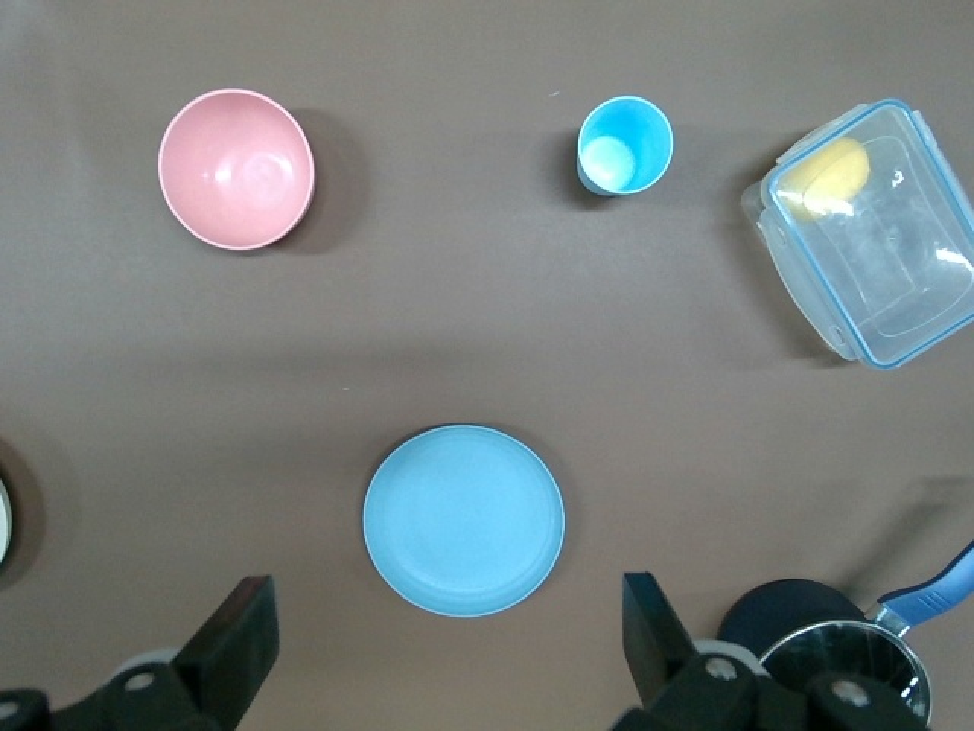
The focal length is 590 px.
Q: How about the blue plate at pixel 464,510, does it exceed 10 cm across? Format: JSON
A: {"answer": true}
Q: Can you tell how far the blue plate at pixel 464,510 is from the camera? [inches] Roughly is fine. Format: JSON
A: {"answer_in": 24}
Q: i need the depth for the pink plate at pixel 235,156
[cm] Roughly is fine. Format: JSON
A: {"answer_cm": 54}
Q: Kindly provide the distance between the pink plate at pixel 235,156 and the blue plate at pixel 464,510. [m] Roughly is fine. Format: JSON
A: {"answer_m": 0.41}
